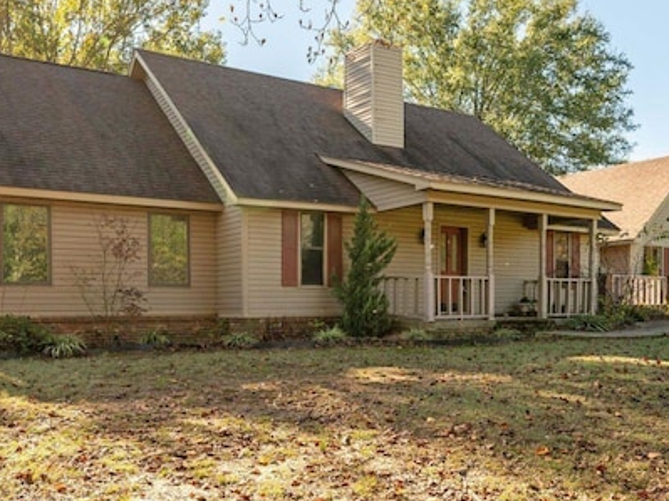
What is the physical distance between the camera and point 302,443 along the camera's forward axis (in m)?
5.34

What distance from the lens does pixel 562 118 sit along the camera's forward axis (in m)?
33.0

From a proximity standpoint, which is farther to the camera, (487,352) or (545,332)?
(545,332)

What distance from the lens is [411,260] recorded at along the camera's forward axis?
647 inches

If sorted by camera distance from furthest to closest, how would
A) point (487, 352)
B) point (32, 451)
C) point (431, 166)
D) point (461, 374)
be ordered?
point (431, 166) > point (487, 352) > point (461, 374) > point (32, 451)

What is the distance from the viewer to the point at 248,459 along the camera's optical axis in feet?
16.2

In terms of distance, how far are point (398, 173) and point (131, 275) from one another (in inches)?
226

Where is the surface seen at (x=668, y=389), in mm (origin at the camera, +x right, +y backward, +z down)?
(3651, -7513, 1519)

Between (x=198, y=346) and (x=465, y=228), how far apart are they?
8.09 m

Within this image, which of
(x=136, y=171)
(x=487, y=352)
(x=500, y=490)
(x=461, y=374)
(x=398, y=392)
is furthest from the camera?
(x=136, y=171)

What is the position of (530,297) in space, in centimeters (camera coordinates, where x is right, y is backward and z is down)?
(529, -1852, 126)

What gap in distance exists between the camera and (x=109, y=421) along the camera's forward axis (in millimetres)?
6083

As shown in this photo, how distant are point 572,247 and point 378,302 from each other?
968 centimetres

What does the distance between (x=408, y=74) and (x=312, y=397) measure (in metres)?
28.1

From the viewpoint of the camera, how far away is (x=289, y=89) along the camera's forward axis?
1892 cm

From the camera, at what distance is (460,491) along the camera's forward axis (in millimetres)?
4270

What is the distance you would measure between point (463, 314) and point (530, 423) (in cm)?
948

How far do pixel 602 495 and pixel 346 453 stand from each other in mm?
1781

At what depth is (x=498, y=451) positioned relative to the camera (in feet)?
16.6

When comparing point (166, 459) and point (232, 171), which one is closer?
point (166, 459)

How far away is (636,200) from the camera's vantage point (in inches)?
976

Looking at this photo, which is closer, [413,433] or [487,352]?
[413,433]

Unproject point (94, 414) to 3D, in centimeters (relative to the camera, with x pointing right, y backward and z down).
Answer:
(-220, -637, 150)
